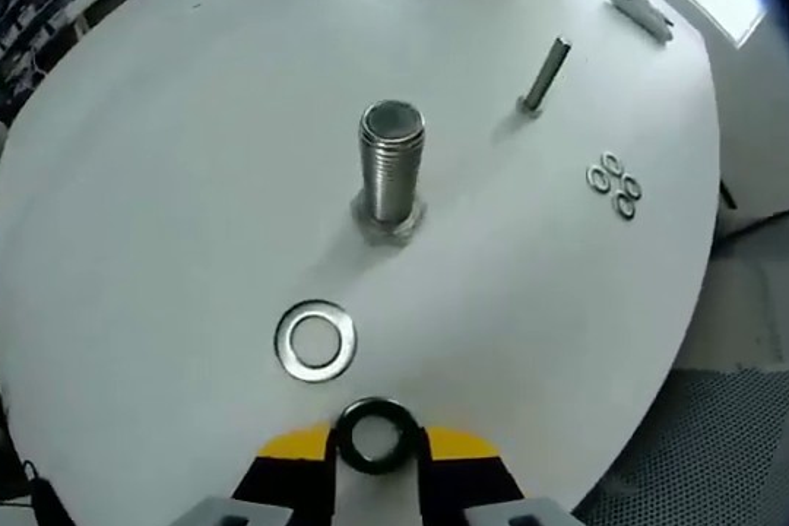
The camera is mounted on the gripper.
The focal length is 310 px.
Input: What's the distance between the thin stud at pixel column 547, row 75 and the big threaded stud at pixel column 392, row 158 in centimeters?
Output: 12.9 cm
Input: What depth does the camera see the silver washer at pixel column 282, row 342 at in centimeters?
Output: 13.3 cm
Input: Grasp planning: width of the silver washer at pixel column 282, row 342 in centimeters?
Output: 3.8 cm
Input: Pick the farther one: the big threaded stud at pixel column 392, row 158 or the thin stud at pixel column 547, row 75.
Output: the thin stud
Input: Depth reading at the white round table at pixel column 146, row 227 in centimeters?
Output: 14.9 cm
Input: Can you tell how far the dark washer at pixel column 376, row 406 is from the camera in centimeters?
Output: 12.4 cm
